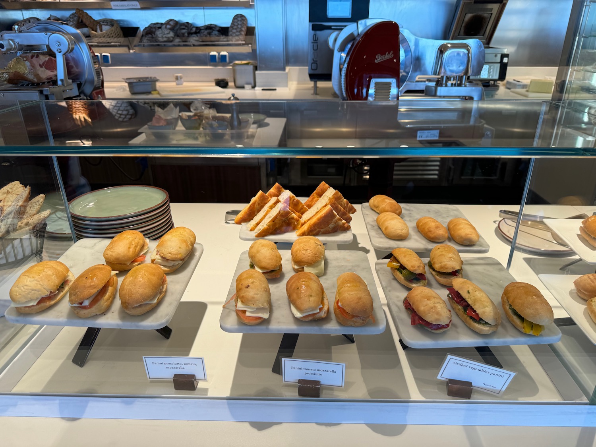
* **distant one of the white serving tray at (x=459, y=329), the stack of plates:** stack of plates
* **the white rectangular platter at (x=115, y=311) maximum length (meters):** 0.33
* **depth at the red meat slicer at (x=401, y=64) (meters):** 2.02
